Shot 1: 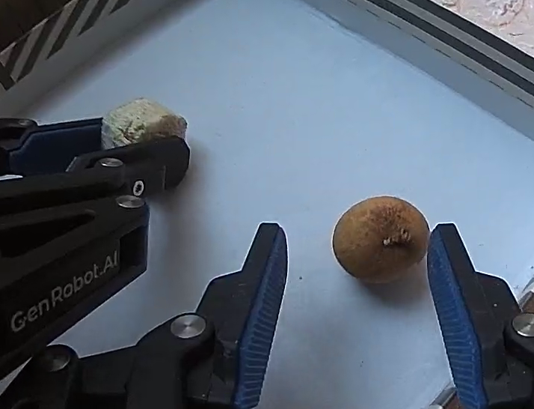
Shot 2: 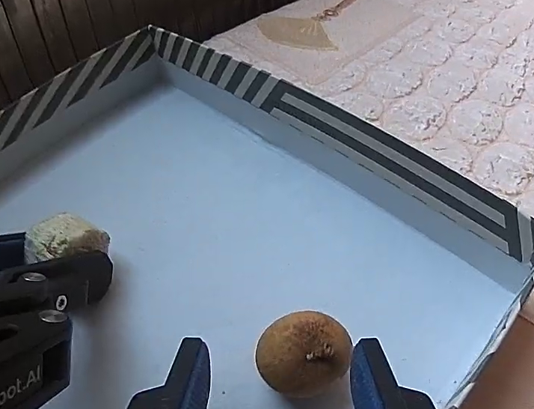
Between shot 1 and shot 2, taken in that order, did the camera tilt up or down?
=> up
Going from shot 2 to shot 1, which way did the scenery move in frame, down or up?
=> up
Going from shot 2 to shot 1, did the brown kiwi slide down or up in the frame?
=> up
